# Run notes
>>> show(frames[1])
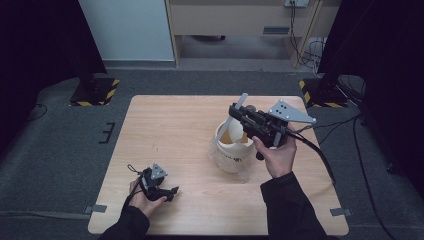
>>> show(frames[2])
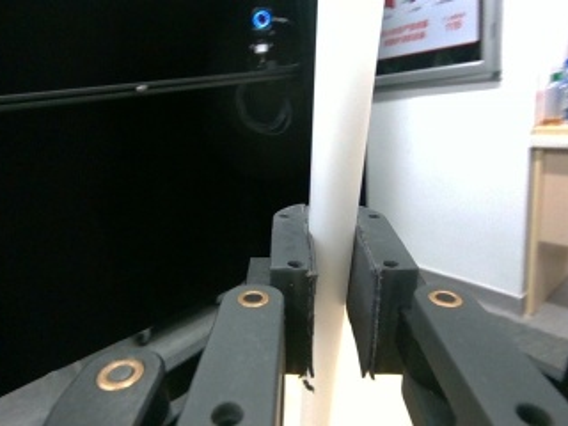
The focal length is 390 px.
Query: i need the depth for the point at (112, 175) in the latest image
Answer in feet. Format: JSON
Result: {"answer_ft": 4.3}
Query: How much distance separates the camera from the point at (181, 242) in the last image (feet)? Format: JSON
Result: {"answer_ft": 5.1}
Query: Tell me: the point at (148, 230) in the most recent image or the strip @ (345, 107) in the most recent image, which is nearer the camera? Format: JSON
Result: {"answer": "strip @ (345, 107) in the most recent image"}
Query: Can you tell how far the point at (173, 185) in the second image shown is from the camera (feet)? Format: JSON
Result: {"answer_ft": 4.8}
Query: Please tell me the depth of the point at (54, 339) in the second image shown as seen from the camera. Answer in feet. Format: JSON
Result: {"answer_ft": 4.4}
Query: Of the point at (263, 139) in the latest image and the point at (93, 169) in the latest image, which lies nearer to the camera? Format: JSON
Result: {"answer": "point at (93, 169) in the latest image"}
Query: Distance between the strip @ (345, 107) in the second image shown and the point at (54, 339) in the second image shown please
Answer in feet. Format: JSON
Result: {"answer_ft": 5.2}
